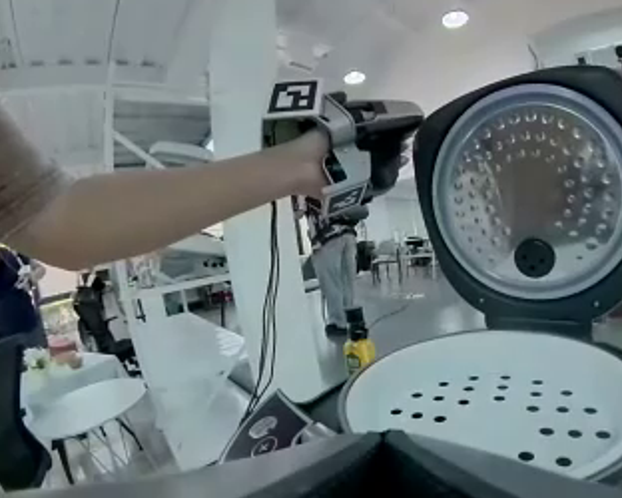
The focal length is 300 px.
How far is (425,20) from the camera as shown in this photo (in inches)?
231.72

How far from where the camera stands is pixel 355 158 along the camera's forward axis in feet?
1.030

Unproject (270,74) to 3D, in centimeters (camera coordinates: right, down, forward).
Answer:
(-21.2, -79.7, 133.7)

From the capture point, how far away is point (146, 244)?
316 millimetres

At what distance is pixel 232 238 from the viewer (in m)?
1.317

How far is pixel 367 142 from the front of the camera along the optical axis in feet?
1.156

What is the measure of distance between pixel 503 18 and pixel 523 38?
63.9cm

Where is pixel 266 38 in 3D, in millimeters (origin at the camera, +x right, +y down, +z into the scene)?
(-250, -988, 1330)

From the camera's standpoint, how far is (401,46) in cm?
663.7

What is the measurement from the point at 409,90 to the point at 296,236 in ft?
23.409

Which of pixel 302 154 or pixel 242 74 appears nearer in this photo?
pixel 302 154

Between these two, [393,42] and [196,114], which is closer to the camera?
[196,114]

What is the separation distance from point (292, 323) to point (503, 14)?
7.716 m

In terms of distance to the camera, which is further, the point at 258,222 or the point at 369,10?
the point at 369,10

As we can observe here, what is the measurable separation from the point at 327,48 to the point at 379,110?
7.568 metres

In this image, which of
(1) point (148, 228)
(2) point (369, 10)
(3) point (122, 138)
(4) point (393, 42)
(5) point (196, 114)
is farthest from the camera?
(4) point (393, 42)

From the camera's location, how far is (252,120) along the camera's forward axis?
130.8cm

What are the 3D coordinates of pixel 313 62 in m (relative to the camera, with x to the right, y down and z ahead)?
(-0.092, -4.265, 6.540)

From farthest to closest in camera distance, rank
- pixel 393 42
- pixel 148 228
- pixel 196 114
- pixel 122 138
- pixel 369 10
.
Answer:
pixel 393 42
pixel 369 10
pixel 196 114
pixel 122 138
pixel 148 228

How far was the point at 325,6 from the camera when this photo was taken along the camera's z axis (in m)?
5.293

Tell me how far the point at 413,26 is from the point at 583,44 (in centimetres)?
387.8

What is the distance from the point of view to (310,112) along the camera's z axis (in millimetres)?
306

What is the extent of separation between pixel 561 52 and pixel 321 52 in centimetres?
542.9
